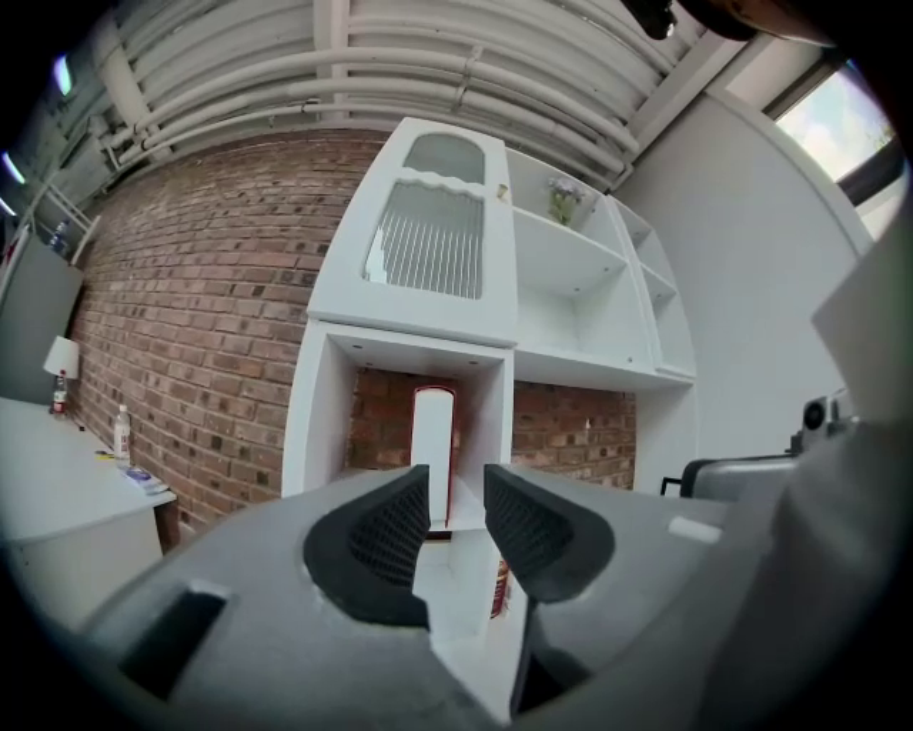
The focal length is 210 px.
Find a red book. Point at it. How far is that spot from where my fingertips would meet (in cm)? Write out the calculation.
Where the fingertips would meet: pixel (471, 461), depth ≈ 11.0 cm
Red book: pixel (431, 449), depth ≈ 24.3 cm
Ahead = object depth − fingertip depth = 24.3 − 11.0 = 13.3 cm
Right of the fingertips ≈ -3.8 cm
Down from the fingertips ≈ 4.9 cm
Total distance = √(ahead² + right² + down²) = √(13.3² + (-3.8)² + 4.9²) = 14.7 cm
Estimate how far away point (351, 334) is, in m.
0.27
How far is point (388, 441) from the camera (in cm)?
52.4
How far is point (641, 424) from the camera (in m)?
0.64
